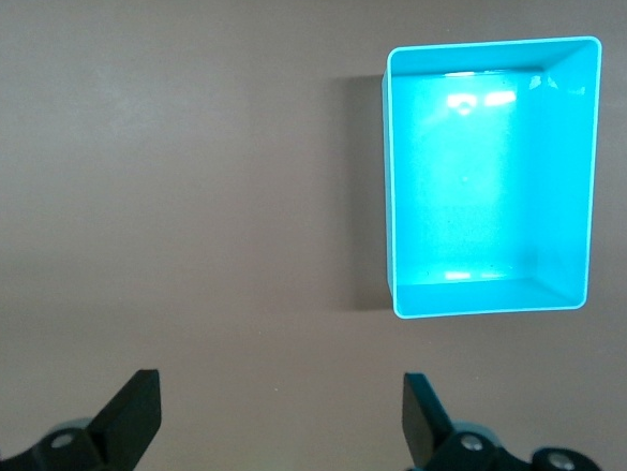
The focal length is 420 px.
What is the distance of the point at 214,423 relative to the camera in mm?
661

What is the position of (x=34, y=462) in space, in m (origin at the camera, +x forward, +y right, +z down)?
(0.099, -0.066, 0.054)

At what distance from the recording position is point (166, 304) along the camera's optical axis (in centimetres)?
62.5

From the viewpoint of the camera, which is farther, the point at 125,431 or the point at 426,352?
the point at 426,352

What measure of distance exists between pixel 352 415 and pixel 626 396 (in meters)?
0.433

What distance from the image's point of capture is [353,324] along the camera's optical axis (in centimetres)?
63.0

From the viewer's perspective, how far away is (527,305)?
20.73 inches

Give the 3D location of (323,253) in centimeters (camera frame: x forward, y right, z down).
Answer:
(61.0, 1.4, 2.7)

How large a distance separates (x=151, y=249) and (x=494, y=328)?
1.734 ft

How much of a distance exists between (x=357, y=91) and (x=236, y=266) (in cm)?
30.3

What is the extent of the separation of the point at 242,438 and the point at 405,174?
0.485 metres

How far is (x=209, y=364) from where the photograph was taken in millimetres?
642

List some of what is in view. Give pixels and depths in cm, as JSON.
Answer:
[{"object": "bin", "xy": [490, 176], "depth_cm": 58.9}]

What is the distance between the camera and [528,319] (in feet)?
2.058

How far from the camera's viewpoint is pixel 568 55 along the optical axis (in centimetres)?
50.6

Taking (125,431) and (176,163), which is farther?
(176,163)

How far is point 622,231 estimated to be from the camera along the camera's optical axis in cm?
60.2

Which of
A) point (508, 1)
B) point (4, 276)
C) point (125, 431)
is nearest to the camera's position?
point (125, 431)
